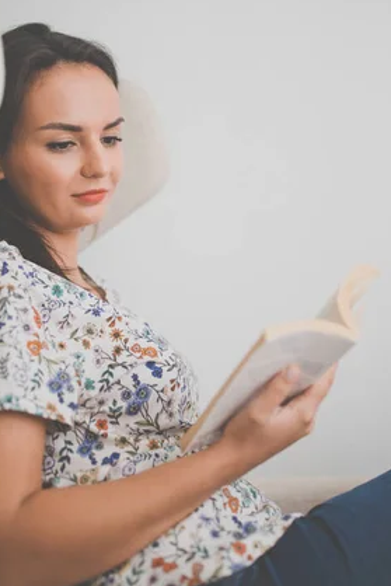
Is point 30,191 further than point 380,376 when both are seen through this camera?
No

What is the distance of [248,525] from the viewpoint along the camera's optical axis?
0.81m

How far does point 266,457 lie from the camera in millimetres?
738

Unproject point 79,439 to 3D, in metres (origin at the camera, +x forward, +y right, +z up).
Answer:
(0.79, -0.14, -0.18)

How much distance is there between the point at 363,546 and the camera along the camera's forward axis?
75 centimetres

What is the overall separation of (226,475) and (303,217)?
0.99 m

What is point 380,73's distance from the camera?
157 centimetres

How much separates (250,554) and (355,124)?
45.5 inches

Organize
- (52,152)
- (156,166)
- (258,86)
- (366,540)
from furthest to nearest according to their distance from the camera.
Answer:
(258,86) → (156,166) → (52,152) → (366,540)

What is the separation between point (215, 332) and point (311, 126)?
1.86ft

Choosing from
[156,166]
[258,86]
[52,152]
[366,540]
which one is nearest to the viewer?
[366,540]

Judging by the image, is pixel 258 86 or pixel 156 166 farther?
pixel 258 86

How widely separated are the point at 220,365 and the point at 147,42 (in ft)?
2.61

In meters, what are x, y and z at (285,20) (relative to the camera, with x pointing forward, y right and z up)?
(1.51, 0.22, 0.66)

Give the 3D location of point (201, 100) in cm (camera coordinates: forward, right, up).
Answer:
(149, 1, 46)

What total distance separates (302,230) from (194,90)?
0.44 m

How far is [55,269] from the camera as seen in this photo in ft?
2.99

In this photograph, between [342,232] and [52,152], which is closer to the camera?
[52,152]

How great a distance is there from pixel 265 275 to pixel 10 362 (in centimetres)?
101

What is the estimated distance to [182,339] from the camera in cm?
159

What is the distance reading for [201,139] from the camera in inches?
59.3

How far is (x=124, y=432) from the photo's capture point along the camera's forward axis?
32.7 inches

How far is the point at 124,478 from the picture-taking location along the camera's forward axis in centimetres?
71
